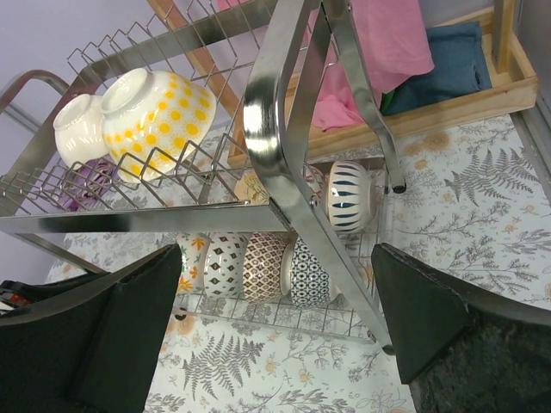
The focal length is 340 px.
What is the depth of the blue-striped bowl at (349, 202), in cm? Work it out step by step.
True size ≈ 10.0 cm
Opposite edges: (349, 162), (349, 232)
Size in pixels = 232 - 162 = 70 px
Distance = focal length × true size / size in pixels = 340 × 10.0 / 70 = 48.6 cm
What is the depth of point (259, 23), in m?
0.353
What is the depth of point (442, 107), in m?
0.562
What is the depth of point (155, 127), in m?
0.276
